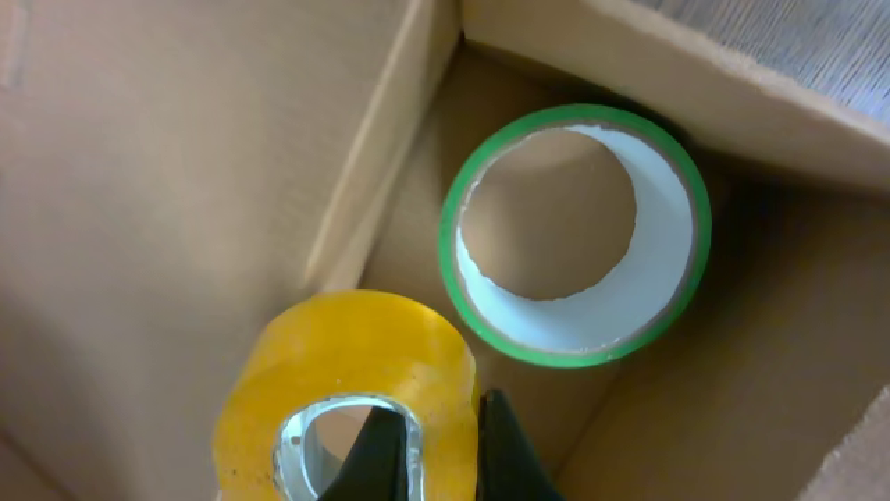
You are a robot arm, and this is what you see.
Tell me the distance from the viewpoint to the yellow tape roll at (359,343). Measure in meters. About 0.082 m.
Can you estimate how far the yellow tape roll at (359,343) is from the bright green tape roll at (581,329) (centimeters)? Somewhere around 12.0 cm.
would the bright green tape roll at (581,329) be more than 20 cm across No
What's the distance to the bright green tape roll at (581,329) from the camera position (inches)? Around 7.0 in.
